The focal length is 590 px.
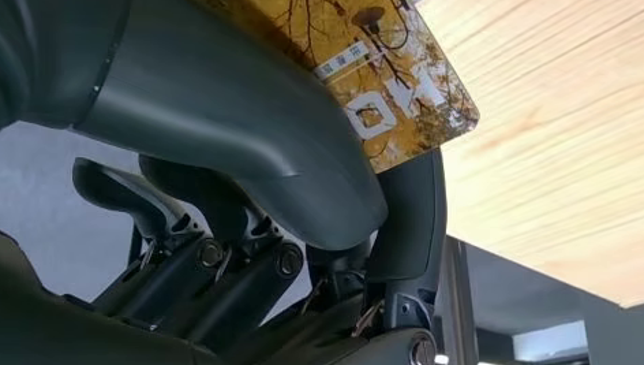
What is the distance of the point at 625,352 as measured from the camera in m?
0.837

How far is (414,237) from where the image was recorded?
0.140 m

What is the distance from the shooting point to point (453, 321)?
1.302m

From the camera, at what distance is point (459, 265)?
1.364 m

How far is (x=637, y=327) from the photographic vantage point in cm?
84.2
